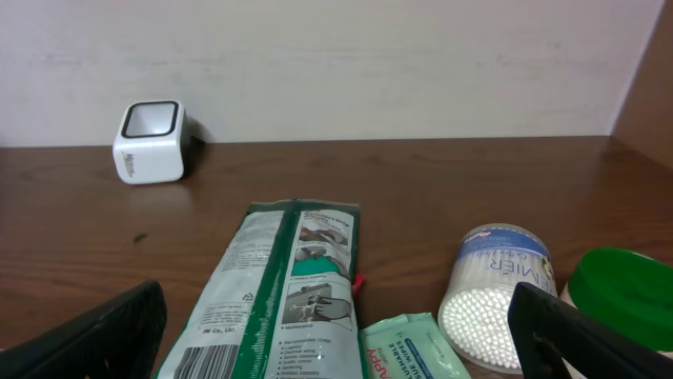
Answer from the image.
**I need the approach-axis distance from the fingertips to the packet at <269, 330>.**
approx. 9.7 cm

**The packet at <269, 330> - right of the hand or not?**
no

